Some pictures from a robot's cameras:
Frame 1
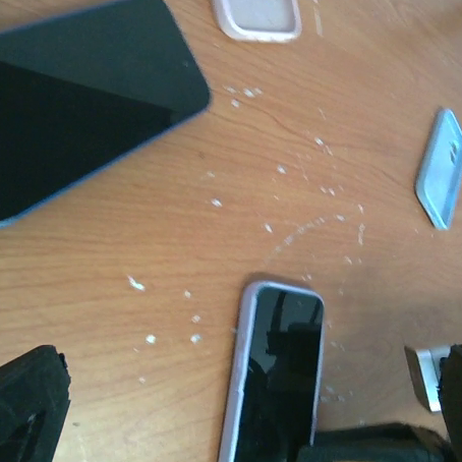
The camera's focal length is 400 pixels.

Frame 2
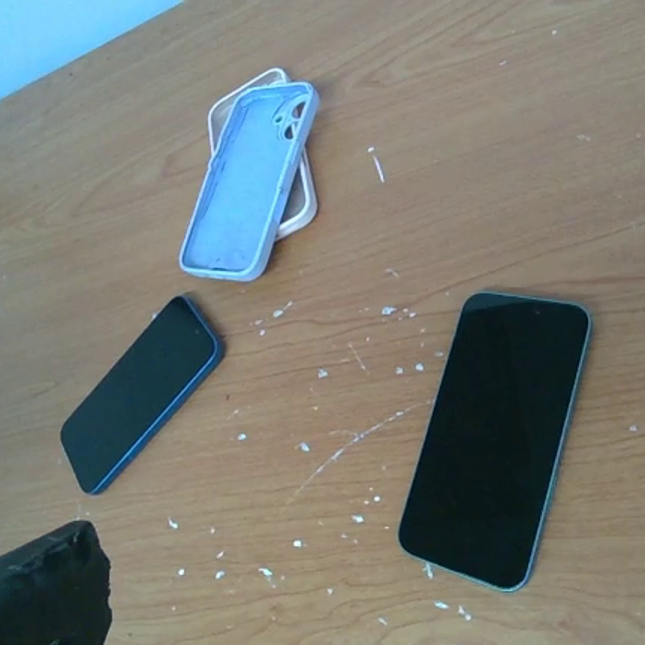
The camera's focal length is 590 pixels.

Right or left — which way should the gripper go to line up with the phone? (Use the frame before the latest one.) left
